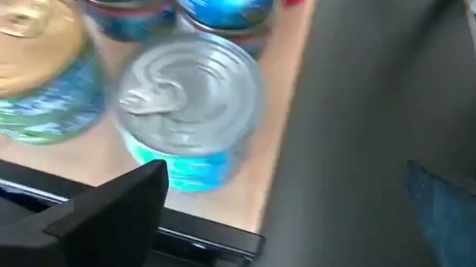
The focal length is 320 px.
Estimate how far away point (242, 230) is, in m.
0.192
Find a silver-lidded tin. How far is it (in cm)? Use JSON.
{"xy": [251, 37], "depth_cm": 24.8}
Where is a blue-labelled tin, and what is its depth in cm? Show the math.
Location: (136, 21)
Edge pixels: (93, 18), (174, 20)
Apparent size = √((174 - 93)² + (20 - 18)²) = 81 px
Physical size ≈ 6.6 cm
Depth = focal length · physical size / apparent size = 320 · 6.6 / 81 = 26.1 cm
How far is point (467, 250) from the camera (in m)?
0.079
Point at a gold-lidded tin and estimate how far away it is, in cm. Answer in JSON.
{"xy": [24, 75], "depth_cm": 17.5}
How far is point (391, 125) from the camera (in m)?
0.441
